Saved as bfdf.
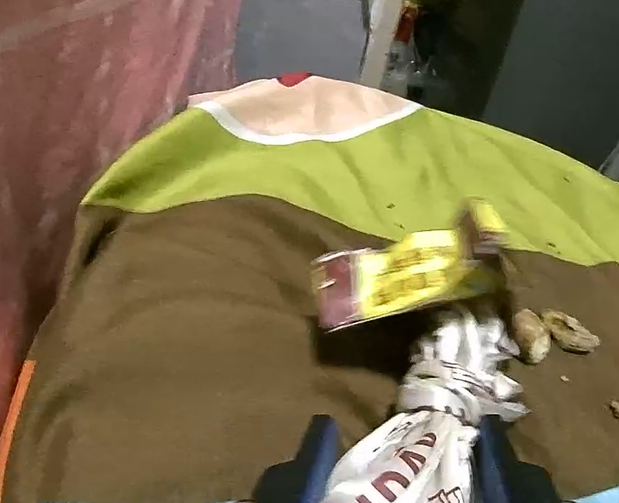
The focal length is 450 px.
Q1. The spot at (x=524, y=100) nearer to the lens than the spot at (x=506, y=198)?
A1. no

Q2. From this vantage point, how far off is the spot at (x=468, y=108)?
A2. 114.7 centimeters

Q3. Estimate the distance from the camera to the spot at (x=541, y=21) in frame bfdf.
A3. 88.8 centimeters

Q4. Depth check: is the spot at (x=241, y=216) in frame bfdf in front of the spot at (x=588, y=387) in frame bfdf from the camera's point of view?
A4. no

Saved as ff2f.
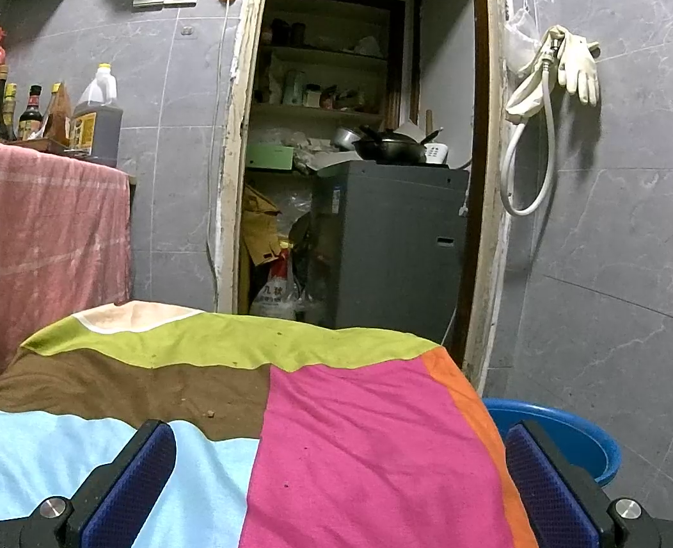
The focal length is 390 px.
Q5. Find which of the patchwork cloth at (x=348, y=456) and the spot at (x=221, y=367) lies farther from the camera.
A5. the spot at (x=221, y=367)

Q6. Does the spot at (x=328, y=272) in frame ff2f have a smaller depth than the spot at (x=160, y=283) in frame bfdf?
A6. no

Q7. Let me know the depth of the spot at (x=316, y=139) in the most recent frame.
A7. 213.4 centimeters

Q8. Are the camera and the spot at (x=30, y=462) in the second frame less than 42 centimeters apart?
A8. yes

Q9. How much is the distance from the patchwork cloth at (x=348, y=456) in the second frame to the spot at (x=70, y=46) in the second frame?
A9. 109.6 centimeters

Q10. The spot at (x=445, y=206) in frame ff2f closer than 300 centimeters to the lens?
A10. yes

